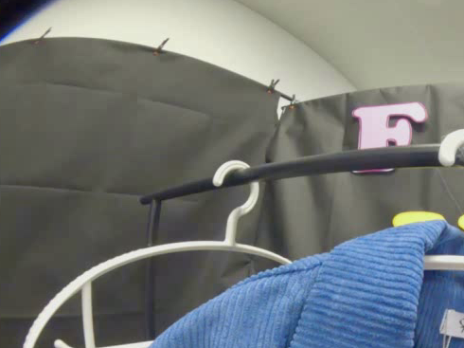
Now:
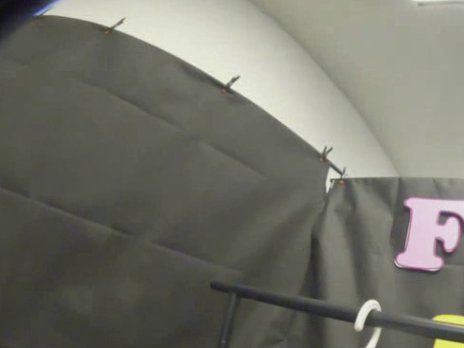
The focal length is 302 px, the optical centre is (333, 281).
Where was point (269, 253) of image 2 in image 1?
hidden
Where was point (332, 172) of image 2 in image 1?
[283, 100]
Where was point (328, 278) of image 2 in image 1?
[285, 195]
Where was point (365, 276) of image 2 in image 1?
[321, 187]
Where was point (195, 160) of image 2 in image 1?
[136, 114]
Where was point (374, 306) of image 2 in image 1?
[238, 165]
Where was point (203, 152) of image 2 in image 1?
[142, 105]
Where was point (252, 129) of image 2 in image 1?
[189, 76]
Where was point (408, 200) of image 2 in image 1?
[356, 110]
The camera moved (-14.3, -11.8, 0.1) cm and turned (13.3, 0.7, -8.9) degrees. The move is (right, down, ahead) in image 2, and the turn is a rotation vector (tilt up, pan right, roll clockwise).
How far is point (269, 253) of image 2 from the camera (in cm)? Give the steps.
Match in image 1: hidden, so can't triangulate
Depth ≈ 116.2 cm
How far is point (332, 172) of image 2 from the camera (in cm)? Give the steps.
Match in image 1: (283, 100)
Lens distortion: too large to triangulate
Depth ≈ 157.1 cm
